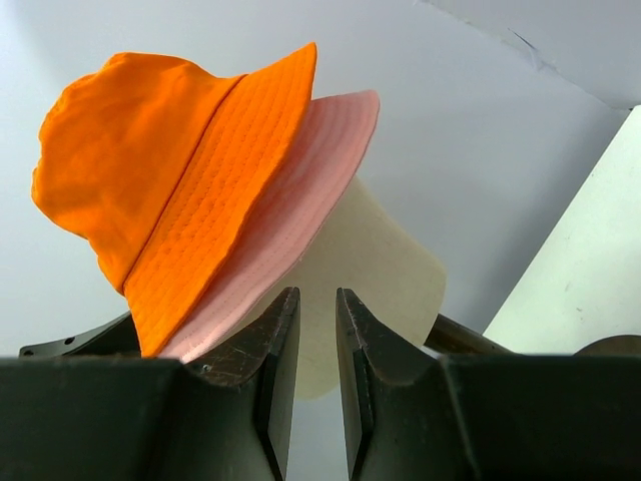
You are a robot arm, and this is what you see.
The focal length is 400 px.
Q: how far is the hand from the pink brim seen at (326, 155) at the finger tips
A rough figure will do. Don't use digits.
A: eleven centimetres
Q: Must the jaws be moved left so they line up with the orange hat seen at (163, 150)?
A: yes
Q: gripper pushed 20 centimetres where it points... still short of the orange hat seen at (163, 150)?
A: no
